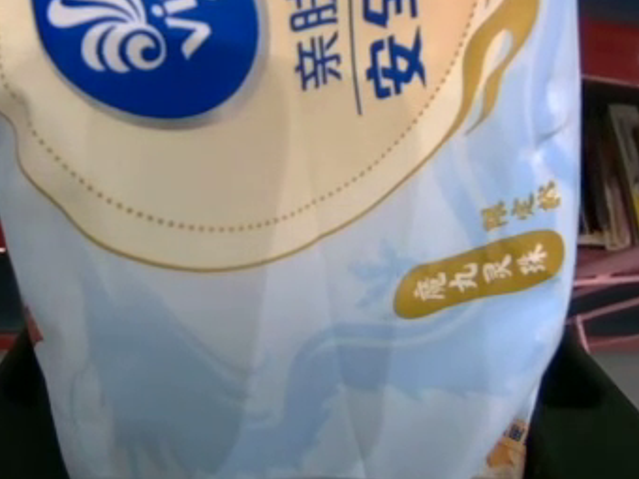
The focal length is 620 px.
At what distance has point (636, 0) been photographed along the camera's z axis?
45.6 cm

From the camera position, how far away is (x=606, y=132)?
103.8 cm

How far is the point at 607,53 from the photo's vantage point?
1.493 feet

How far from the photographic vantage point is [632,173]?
39.84 inches
